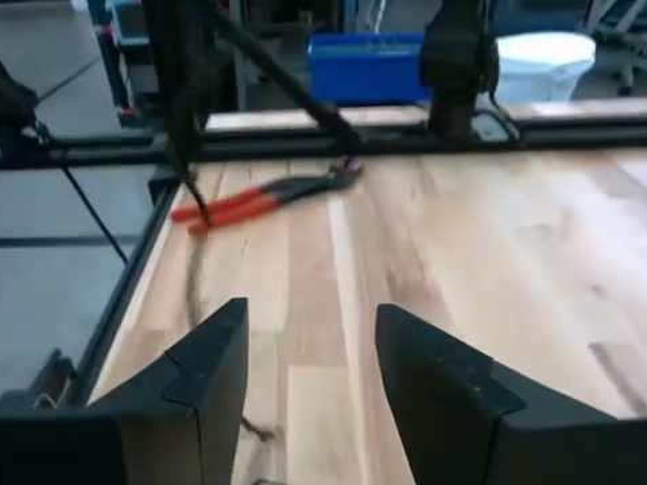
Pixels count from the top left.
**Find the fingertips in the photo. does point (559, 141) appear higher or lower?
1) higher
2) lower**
1

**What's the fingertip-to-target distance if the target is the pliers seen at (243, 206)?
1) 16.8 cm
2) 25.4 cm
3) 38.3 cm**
3

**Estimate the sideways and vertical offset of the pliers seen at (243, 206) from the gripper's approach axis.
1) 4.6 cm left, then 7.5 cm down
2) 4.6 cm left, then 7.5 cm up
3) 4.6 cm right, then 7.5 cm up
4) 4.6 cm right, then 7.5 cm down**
1

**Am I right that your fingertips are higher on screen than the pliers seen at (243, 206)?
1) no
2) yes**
1

